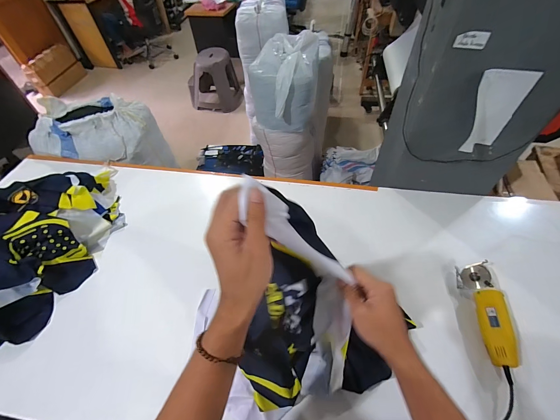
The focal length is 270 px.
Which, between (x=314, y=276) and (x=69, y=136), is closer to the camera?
(x=314, y=276)

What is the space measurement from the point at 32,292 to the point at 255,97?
1.153m

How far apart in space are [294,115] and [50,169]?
3.410 feet

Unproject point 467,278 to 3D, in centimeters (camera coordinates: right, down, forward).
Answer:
(49.3, 18.1, 70.8)

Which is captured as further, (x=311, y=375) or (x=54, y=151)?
(x=54, y=151)

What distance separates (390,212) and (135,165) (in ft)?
3.335

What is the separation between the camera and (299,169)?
1.642 meters

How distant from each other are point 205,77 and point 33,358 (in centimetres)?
245.7

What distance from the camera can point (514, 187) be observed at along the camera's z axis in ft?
3.643

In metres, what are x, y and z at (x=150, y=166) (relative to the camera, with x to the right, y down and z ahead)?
(-0.561, -0.189, 1.164)

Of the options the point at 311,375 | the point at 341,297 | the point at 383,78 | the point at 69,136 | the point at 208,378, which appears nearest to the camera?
the point at 208,378

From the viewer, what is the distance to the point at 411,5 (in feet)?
5.729

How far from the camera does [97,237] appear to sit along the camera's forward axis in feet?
2.769

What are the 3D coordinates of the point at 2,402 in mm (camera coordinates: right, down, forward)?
(-660, 459, 639)

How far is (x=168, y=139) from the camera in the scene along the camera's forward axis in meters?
2.655

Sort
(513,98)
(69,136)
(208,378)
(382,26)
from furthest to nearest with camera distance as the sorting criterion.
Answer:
1. (382,26)
2. (69,136)
3. (513,98)
4. (208,378)

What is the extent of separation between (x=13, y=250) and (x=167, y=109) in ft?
7.187

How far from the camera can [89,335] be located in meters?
0.768

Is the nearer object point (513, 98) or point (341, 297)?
point (341, 297)

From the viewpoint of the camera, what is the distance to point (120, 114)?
41.29 inches

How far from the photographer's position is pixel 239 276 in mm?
271

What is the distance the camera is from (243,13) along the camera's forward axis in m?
1.574

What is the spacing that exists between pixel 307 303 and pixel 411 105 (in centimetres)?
63.9
